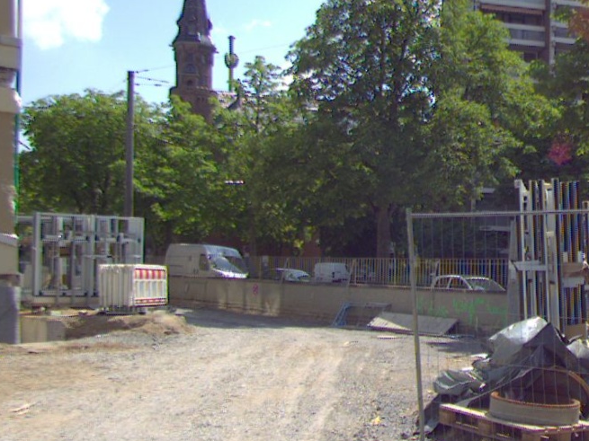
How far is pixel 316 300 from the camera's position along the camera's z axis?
91.2 ft

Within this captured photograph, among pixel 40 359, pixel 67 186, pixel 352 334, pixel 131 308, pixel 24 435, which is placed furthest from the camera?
pixel 67 186

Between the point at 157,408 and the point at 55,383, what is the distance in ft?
8.50

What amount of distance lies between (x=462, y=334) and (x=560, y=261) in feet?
38.7

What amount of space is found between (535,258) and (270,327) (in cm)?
1522

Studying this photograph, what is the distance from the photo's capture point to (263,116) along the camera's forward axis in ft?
136

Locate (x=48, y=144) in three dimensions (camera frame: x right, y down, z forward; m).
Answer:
(-14.01, -4.17, 58.16)

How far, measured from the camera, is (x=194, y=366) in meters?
14.3

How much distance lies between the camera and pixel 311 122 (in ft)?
97.8

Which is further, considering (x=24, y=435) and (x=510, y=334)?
(x=24, y=435)

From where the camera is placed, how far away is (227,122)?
1625 inches

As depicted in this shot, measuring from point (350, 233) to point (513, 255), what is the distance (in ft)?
199

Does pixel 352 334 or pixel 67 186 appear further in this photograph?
pixel 67 186

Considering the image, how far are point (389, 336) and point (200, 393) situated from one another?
8.94 meters

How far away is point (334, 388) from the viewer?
38.0 feet

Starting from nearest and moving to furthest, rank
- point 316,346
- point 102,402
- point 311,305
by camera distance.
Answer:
1. point 102,402
2. point 316,346
3. point 311,305

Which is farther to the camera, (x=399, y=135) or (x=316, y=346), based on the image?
(x=399, y=135)

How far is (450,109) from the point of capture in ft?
92.0

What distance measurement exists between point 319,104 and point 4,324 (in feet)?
50.1

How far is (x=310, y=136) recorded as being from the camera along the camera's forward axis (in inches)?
1173

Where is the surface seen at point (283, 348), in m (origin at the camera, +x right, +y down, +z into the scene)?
(-0.17, 2.32, 17.23)

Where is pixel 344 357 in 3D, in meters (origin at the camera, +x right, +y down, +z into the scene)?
(0.88, 2.29, 15.57)

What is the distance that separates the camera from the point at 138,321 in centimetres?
2264
